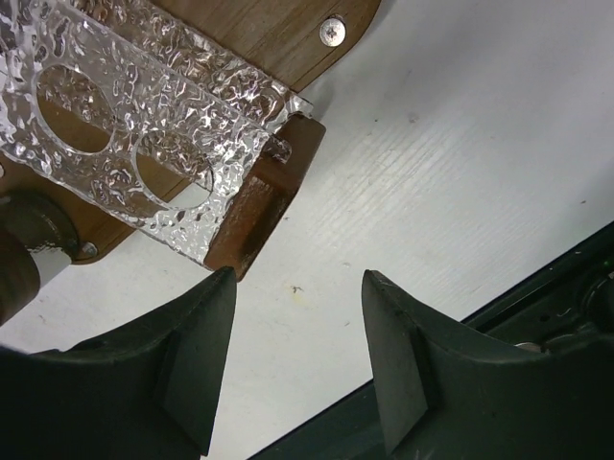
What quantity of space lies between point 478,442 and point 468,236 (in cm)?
19.7

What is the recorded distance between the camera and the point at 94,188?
162 mm

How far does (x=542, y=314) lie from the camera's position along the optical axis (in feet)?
0.792

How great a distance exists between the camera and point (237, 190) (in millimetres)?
147

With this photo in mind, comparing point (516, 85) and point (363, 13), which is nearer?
point (363, 13)

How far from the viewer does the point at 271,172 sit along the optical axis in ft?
0.443

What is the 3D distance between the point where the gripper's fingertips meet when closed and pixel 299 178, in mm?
38

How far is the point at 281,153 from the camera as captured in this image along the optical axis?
13.9 centimetres

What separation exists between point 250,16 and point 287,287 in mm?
182

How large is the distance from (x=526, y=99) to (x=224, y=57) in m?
0.153

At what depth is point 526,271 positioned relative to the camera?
0.795 feet

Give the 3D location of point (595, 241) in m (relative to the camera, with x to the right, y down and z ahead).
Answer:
(0.173, 0.007, 0.222)

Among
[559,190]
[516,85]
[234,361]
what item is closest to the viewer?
[516,85]

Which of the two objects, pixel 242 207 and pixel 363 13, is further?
pixel 363 13

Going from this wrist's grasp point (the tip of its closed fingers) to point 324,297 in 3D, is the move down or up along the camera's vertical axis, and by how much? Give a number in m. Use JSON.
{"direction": "down", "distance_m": 0.033}

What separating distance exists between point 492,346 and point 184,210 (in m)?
0.128

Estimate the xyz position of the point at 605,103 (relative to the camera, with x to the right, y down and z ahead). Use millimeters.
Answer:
(150, -63, 186)

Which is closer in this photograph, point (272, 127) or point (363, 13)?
point (363, 13)

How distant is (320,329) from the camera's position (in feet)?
0.993

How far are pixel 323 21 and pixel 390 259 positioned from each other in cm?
15.3

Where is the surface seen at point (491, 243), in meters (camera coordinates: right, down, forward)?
(0.118, 0.010, 0.237)

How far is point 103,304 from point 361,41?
0.302 meters

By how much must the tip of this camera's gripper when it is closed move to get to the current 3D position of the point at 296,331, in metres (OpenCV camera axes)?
(-0.004, 0.065, 0.159)

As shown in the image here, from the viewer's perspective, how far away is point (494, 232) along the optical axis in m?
0.233

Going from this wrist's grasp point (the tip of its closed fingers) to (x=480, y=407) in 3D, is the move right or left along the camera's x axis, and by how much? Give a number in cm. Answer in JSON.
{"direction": "right", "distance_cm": 2.8}

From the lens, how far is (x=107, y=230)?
0.834 feet

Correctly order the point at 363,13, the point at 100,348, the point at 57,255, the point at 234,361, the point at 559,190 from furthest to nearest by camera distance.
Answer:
the point at 234,361, the point at 57,255, the point at 559,190, the point at 363,13, the point at 100,348
